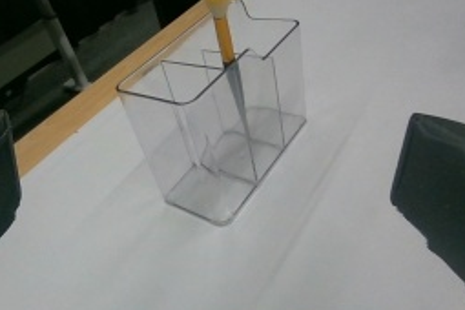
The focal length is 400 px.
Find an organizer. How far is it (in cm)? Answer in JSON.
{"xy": [216, 115], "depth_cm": 22.6}
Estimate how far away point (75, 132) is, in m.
0.413
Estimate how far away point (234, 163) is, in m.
0.255
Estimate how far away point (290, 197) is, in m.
0.271
